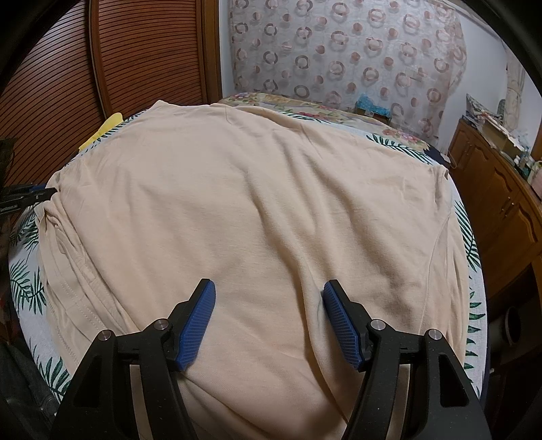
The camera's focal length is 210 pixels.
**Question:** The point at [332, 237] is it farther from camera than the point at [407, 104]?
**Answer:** no

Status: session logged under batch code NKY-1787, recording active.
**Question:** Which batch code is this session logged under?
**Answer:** The session is logged under batch code NKY-1787.

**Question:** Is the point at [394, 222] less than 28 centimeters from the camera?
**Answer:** yes

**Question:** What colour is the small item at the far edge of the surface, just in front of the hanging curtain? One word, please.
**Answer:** Blue

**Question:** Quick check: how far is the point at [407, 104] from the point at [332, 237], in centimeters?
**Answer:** 195.3 centimeters

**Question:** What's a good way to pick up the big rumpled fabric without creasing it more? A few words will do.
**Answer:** Pinch two corners, lift gently

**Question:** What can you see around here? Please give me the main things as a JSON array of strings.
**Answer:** ["beige cloth", "leaf-patterned covering", "curtain with circles", "wooden cabinet", "louvered wooden doors", "black gripper fingers"]

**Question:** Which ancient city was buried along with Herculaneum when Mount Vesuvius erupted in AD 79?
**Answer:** Pompeii was buried along with Herculaneum in that eruption.

